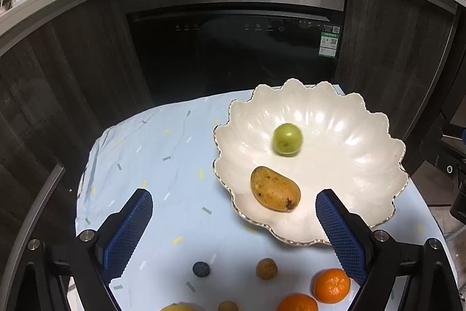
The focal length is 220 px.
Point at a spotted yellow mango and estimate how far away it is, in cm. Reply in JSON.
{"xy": [274, 188], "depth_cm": 25.8}
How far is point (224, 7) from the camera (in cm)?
45.4
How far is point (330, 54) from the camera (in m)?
0.469
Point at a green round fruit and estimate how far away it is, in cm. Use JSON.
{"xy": [288, 138], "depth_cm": 31.6}
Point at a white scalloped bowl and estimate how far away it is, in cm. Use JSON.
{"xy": [370, 174], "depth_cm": 28.2}
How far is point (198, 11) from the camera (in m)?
0.472
